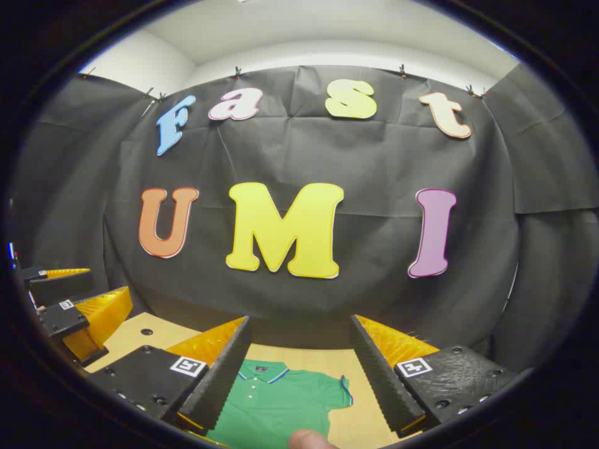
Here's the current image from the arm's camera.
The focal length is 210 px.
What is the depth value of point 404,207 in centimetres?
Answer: Point 404,207 sits about 53.5cm away.
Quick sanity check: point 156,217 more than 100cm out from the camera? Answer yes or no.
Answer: No
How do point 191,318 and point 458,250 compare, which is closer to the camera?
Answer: Point 458,250 is nearer.
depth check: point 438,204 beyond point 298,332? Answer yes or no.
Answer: No
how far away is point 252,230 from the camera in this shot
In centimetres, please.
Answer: That's 59.6cm.
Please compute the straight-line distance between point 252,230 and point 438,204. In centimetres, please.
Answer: approx 58.5cm
